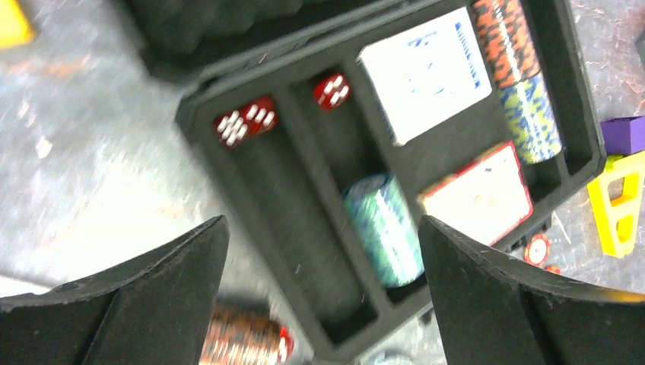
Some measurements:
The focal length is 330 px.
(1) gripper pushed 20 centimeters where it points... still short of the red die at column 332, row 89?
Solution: No
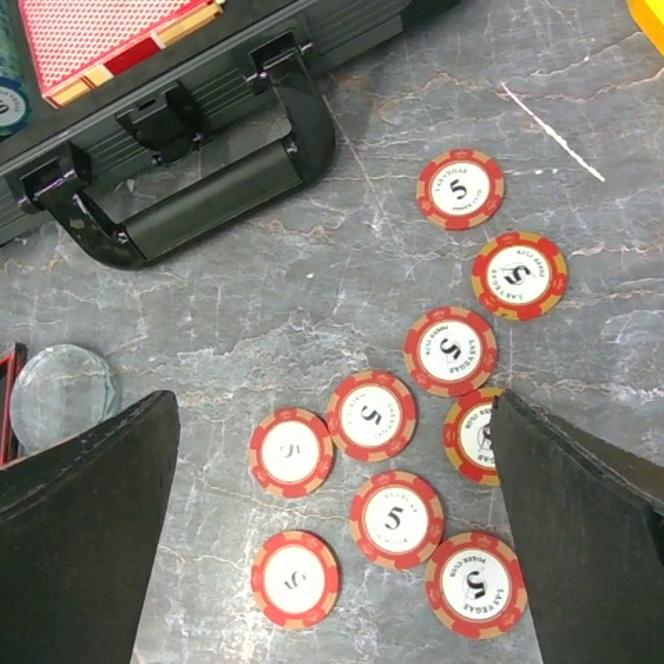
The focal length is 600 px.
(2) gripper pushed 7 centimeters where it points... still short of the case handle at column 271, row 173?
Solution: Yes
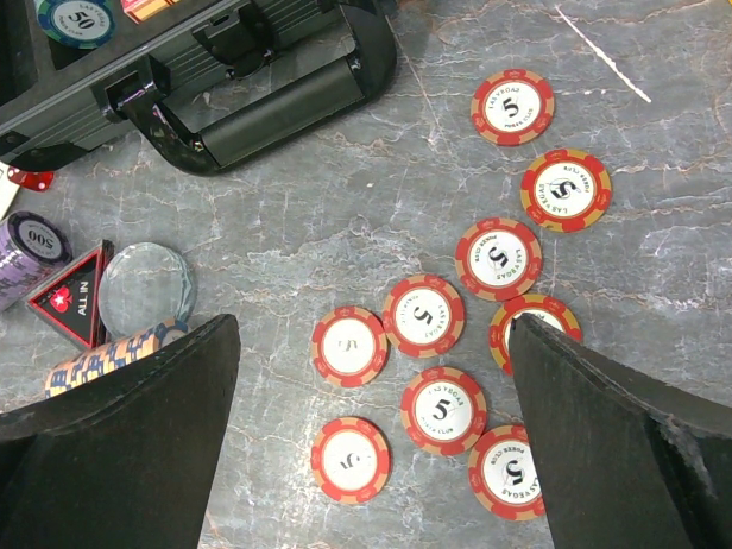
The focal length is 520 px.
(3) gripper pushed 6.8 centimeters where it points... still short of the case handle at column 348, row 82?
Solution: Yes
